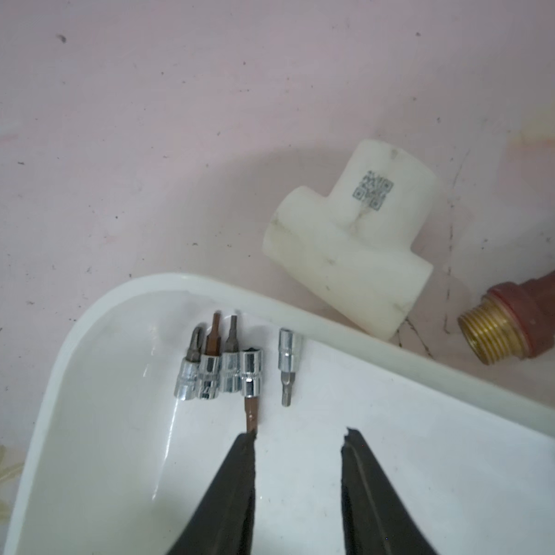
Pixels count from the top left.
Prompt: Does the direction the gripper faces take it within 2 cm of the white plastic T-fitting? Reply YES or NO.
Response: NO

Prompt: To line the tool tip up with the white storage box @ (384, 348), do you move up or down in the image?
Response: up

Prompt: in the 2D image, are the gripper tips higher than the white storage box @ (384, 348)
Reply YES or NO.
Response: NO

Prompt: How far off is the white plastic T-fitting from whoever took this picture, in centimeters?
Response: 11

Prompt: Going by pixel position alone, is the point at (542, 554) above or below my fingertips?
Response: below

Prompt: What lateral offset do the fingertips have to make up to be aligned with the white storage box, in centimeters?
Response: 2 right

